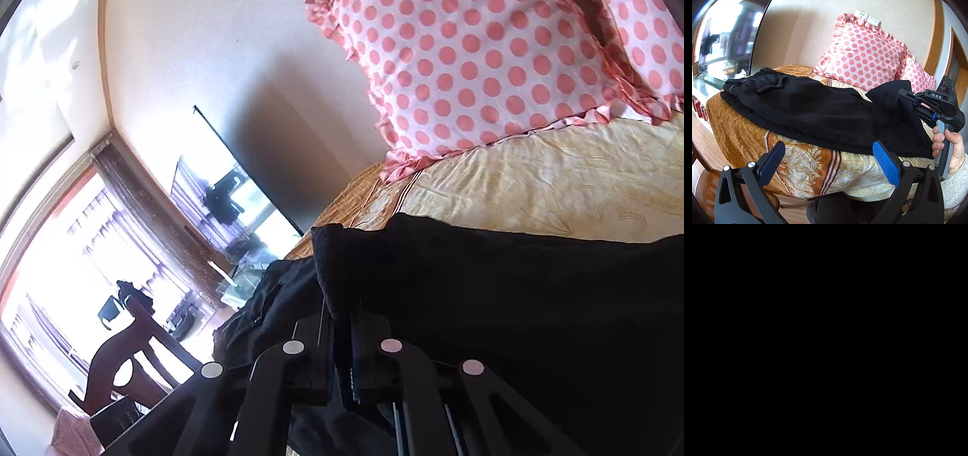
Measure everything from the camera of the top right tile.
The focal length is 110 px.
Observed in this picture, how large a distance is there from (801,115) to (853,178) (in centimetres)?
13.3

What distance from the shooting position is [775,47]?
57.6 centimetres

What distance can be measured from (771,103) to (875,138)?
195 mm

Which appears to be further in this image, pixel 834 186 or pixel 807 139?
pixel 834 186

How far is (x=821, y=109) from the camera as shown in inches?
8.28

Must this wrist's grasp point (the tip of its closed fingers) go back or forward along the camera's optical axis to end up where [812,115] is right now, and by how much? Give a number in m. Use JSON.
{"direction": "forward", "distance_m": 0.040}

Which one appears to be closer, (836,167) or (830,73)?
(836,167)

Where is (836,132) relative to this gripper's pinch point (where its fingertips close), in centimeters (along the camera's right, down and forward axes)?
(0.9, -0.7, 1.9)

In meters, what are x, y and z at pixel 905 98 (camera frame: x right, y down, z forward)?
(0.169, -0.032, 0.191)

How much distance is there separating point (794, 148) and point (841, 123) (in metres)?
0.090

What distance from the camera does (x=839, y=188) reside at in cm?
17.7

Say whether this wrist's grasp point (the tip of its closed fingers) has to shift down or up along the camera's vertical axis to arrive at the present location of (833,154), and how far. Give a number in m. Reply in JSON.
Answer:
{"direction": "down", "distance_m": 0.023}

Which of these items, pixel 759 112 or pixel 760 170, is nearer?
pixel 760 170

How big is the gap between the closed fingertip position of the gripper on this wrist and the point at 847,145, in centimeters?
3.4

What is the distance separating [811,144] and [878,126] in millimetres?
175

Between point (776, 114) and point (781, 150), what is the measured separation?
5.5 cm

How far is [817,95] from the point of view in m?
0.245

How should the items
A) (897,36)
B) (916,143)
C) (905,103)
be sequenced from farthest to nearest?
(897,36)
(916,143)
(905,103)

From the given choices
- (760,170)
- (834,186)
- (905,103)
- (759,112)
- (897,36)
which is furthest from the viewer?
(897,36)

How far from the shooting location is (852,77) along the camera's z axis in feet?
1.711

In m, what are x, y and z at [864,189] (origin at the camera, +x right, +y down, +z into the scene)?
(0.107, 0.241, 0.256)

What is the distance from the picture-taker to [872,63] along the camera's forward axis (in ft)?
1.645

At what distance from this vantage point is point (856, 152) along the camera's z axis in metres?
0.151

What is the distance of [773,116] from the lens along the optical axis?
12.7cm

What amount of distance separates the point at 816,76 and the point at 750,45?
503mm

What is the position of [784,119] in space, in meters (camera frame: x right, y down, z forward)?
(-0.059, 0.009, 0.130)

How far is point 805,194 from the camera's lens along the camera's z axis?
208 millimetres
